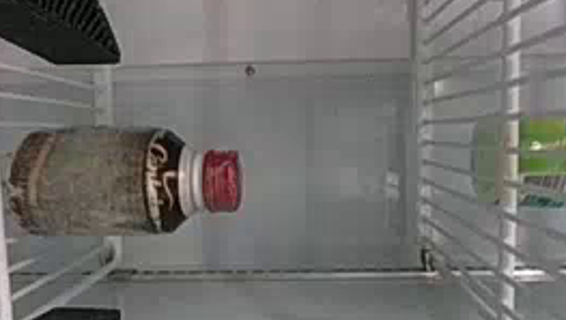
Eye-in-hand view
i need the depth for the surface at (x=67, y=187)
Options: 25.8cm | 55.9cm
25.8cm
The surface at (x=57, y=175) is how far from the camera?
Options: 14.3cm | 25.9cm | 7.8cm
25.9cm
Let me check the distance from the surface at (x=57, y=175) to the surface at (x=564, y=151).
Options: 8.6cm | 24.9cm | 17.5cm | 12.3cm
24.9cm
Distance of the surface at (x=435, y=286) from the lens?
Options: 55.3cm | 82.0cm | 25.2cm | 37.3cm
37.3cm
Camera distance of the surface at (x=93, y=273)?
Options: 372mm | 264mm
372mm
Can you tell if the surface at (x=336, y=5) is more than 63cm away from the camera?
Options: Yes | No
No
